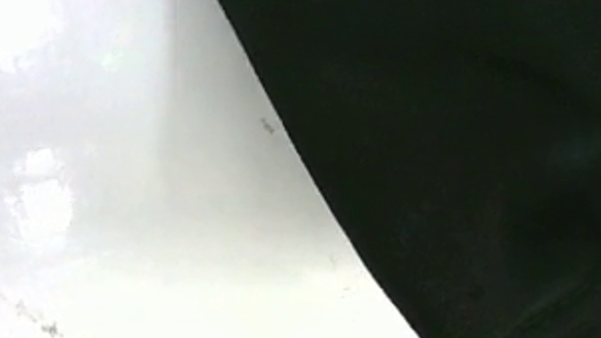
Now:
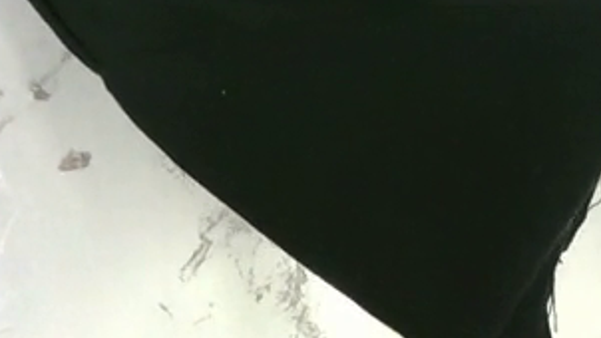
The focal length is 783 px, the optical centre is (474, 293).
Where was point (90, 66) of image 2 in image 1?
out of view
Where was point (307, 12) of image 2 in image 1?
out of view
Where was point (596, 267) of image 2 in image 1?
out of view
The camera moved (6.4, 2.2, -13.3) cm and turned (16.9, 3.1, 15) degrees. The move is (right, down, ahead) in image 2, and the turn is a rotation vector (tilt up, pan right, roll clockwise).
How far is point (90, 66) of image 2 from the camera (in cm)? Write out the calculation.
Match in image 1: out of view, so can't triangulate
Depth ≈ 26.6 cm
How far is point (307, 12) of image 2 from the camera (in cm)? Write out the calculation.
Match in image 1: out of view, so can't triangulate
Depth ≈ 27.2 cm
